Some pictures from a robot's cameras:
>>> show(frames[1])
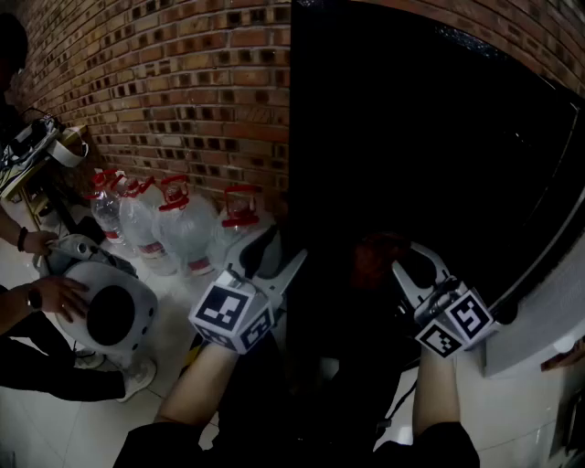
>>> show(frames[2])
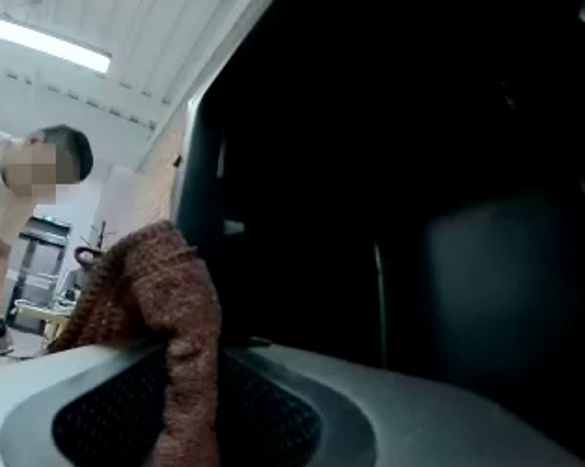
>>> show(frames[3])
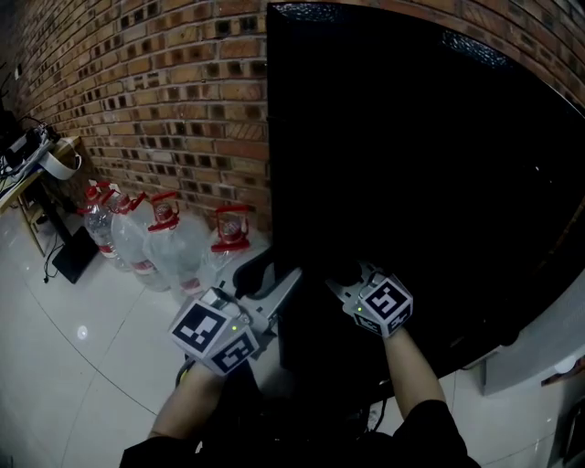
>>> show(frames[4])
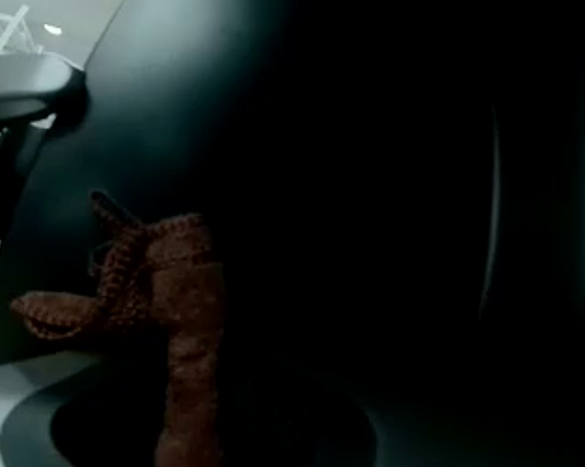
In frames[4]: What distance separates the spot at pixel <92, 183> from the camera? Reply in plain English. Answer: 0.10 m.
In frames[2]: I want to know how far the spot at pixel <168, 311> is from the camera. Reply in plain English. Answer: 0.09 m from the camera.
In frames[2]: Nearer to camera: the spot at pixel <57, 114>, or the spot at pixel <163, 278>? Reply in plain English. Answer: That's the spot at pixel <163, 278>.
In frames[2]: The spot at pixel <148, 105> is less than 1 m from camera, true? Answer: Nope.
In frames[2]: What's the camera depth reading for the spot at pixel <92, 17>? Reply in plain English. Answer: It's roughly 1.44 m from the lens.
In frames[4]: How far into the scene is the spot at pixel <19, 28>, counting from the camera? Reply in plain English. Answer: Depth: 1.16 m.
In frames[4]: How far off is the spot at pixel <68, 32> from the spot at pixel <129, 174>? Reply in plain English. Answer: Looks like 3.81 m.
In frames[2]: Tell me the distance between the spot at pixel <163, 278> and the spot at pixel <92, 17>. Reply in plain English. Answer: Around 2.62 m, point to point.
